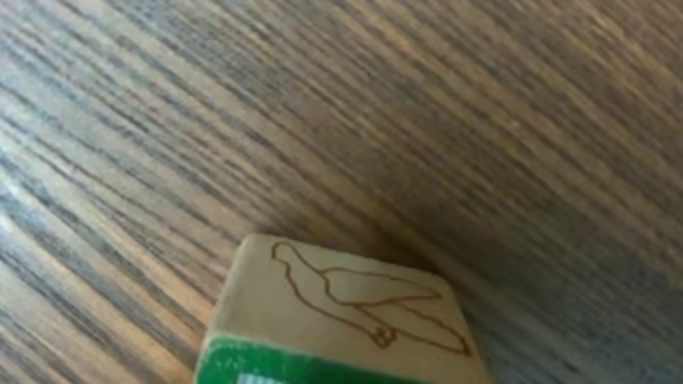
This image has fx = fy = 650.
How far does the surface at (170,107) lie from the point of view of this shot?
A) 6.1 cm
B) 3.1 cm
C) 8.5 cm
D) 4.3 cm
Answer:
C
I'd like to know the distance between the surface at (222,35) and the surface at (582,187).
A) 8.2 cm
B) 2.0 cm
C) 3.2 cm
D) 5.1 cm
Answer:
D
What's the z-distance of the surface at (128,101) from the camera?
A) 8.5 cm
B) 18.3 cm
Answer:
A
